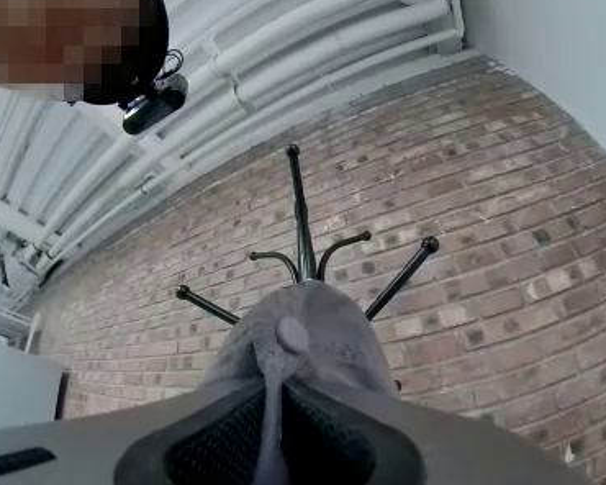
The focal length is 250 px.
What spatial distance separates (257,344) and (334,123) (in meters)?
1.14

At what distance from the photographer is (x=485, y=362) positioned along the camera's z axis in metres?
0.43

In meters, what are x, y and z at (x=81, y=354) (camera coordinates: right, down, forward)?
(-1.289, 0.664, 1.035)

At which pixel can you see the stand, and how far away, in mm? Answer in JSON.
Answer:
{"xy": [303, 223], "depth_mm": 412}

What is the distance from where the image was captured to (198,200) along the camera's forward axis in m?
1.23

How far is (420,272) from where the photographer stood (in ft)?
1.95

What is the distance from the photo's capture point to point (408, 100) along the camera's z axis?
3.118ft

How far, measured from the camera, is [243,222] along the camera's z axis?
97.6 centimetres

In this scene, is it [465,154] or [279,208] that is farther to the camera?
[279,208]

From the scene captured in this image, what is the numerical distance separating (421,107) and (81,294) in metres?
2.38

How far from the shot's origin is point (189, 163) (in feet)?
4.08

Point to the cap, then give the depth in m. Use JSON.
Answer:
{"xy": [303, 331], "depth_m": 0.113}

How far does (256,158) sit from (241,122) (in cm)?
19.9

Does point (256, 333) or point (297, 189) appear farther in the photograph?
point (297, 189)

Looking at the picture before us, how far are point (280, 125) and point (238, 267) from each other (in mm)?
809

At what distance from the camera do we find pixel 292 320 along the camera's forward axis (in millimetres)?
114

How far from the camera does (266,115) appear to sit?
1121 mm

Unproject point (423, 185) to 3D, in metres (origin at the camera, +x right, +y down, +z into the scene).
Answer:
(0.366, -0.171, 0.717)

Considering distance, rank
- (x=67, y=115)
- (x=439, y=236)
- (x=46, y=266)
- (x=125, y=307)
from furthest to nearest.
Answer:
(x=46, y=266) > (x=67, y=115) > (x=125, y=307) > (x=439, y=236)
